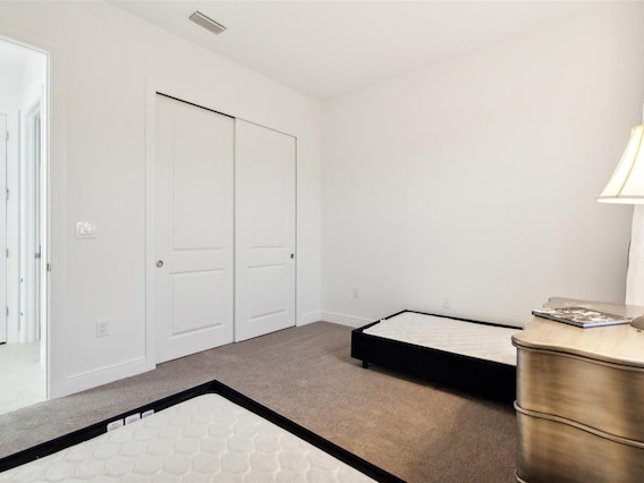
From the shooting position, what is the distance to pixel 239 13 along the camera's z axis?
8.43 feet

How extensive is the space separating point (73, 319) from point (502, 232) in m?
3.37

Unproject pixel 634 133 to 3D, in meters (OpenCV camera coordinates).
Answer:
(1.14, -0.39, 1.24)

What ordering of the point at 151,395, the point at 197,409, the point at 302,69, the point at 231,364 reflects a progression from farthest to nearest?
the point at 302,69 → the point at 231,364 → the point at 151,395 → the point at 197,409

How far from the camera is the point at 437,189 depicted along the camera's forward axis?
3326mm

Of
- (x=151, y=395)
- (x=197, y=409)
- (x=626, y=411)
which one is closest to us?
(x=626, y=411)

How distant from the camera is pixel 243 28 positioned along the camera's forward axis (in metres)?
2.77

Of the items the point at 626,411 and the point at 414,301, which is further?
the point at 414,301

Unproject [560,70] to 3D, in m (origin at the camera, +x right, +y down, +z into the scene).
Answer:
(1.88, -1.34, 2.67)

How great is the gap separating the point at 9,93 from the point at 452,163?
4.38 meters

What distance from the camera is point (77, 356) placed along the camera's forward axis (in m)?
2.34

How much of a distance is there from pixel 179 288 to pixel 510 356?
2.60 m

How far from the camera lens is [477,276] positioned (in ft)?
10.1

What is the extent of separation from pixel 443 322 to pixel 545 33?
2498 millimetres

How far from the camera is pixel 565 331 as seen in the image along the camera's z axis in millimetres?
1252

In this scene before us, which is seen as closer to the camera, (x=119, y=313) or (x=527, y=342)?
(x=527, y=342)

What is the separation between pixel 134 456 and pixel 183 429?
0.17 metres

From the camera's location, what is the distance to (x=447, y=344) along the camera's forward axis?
2474 mm

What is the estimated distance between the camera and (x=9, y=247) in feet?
11.1

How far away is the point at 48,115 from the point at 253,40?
1.65 meters

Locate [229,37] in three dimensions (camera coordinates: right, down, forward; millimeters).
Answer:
(-783, -1727, 2902)

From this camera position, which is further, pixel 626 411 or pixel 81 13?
pixel 81 13

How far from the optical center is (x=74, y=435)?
3.61ft
